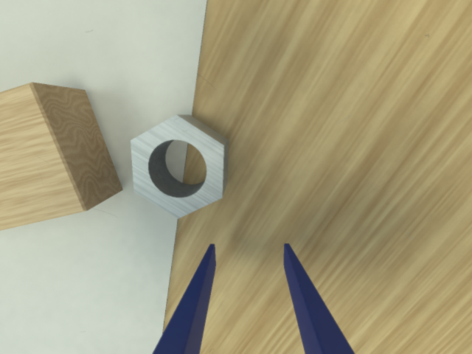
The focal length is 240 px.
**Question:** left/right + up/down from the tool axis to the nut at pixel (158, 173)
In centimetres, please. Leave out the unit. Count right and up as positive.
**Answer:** [-4.2, +4.2]

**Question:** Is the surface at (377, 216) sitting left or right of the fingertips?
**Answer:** right

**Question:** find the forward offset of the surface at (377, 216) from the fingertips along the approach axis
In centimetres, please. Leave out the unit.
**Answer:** 0.8

